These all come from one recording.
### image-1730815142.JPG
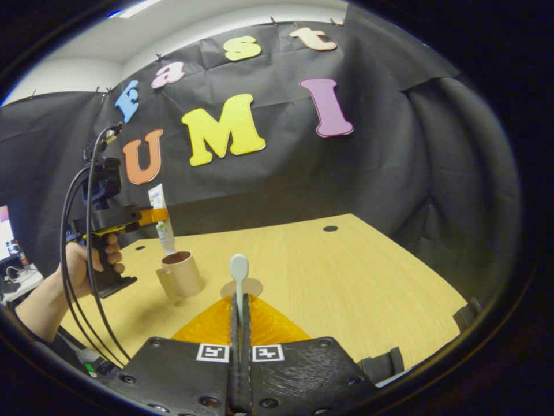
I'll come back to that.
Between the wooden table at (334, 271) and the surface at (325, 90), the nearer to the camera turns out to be the wooden table at (334, 271).
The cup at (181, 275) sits 303 millimetres from the camera.
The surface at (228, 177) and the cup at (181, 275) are 538 millimetres apart.
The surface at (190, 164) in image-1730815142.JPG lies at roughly 757 millimetres from the camera.
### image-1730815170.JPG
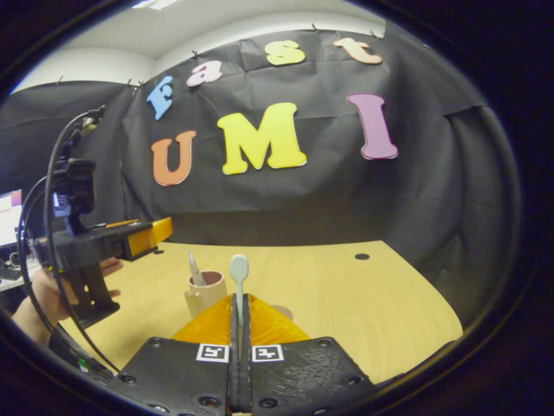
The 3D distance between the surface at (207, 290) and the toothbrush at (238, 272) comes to 183 millimetres.
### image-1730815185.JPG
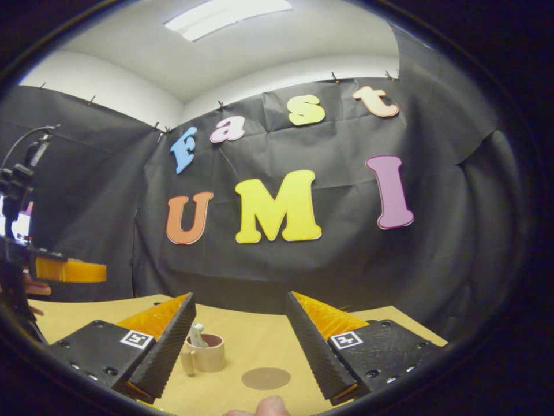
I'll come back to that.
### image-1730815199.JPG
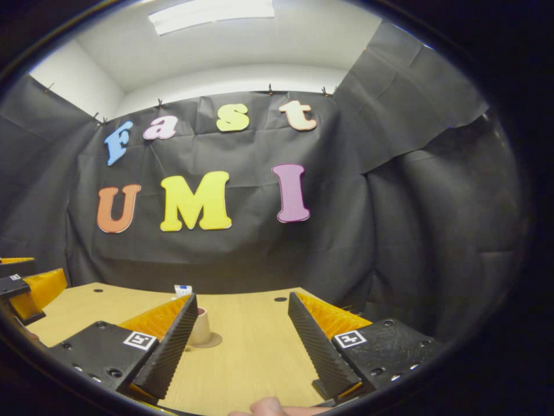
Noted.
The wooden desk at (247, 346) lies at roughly 309 millimetres from the camera.
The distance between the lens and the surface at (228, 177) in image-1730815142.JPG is 753 millimetres.
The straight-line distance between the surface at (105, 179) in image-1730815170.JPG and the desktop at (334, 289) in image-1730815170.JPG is 1343 millimetres.
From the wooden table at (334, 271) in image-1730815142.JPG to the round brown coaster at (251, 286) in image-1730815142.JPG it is 180 millimetres.
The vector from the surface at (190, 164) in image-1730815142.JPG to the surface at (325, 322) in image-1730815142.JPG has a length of 825 millimetres.
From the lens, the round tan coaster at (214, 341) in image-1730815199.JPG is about 322 millimetres away.
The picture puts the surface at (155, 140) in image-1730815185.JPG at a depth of 1256 millimetres.
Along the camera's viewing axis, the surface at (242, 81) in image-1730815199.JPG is 1431 millimetres out.
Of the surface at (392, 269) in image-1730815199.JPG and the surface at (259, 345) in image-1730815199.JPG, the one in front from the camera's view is the surface at (259, 345) in image-1730815199.JPG.
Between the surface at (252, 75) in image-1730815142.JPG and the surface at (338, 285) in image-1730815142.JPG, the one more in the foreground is the surface at (338, 285) in image-1730815142.JPG.
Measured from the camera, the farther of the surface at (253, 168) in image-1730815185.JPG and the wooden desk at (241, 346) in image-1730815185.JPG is the surface at (253, 168) in image-1730815185.JPG.
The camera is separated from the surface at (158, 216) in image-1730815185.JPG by 958 millimetres.
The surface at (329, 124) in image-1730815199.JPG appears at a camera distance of 983 millimetres.
